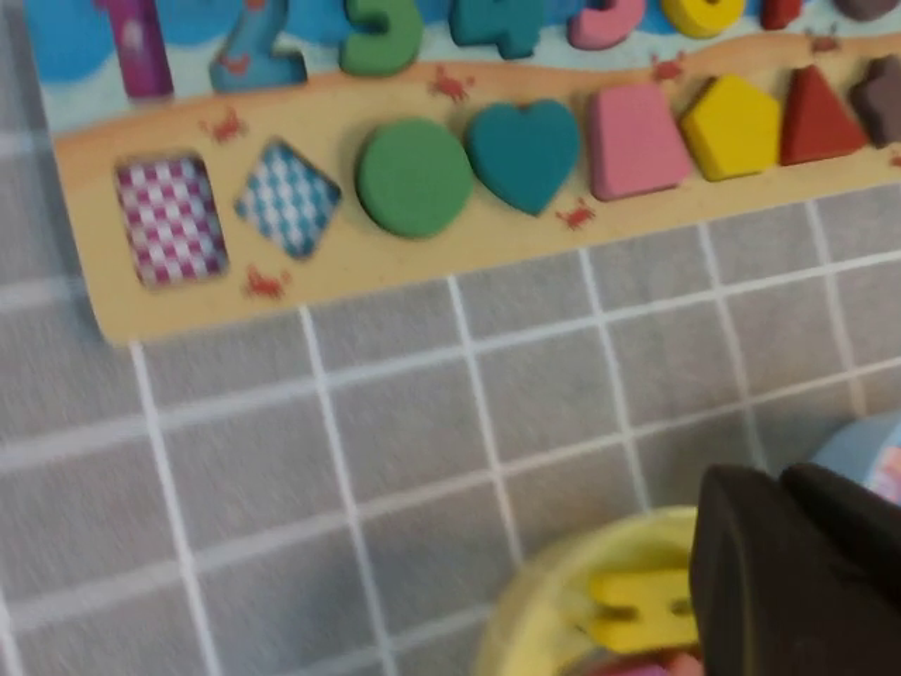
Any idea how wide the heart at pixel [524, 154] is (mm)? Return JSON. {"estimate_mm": 35}
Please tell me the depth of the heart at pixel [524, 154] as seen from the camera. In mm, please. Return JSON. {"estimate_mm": 265}
